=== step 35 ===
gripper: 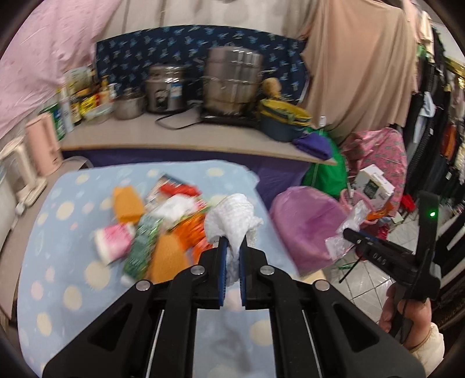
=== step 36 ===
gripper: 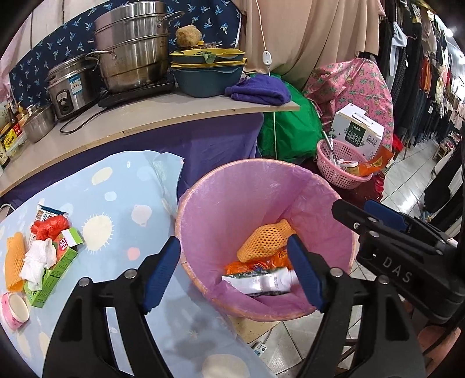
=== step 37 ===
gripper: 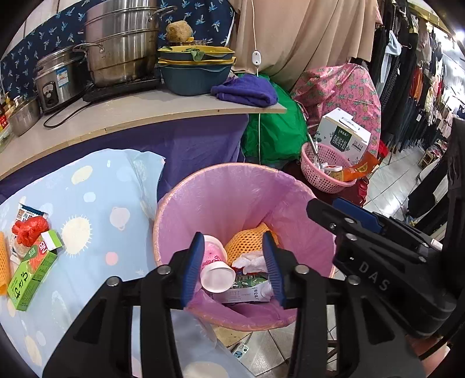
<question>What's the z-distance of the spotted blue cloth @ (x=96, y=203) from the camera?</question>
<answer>22.7 cm</answer>
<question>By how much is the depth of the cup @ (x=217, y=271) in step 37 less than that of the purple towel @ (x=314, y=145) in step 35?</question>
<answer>46.2 cm</answer>
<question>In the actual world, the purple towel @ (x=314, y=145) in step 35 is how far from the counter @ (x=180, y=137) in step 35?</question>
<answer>56.1 cm</answer>
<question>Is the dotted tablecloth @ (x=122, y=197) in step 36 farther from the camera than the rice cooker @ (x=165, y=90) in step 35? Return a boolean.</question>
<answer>false</answer>
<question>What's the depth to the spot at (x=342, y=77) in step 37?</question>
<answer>70.3 cm</answer>
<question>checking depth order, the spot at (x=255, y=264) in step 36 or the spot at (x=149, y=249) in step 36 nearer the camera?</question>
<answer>the spot at (x=149, y=249) in step 36</answer>
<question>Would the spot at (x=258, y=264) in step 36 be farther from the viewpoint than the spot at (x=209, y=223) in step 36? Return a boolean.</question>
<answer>true</answer>
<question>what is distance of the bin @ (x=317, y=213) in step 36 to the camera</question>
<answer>29.3 cm</answer>
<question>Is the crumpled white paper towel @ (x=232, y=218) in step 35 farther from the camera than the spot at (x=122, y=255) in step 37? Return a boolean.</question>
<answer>false</answer>
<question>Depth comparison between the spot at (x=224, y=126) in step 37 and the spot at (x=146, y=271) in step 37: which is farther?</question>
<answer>the spot at (x=224, y=126) in step 37</answer>
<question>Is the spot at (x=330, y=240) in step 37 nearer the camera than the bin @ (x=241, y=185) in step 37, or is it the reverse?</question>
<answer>the spot at (x=330, y=240) in step 37</answer>
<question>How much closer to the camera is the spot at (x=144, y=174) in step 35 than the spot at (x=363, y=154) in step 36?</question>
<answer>19.4 cm</answer>
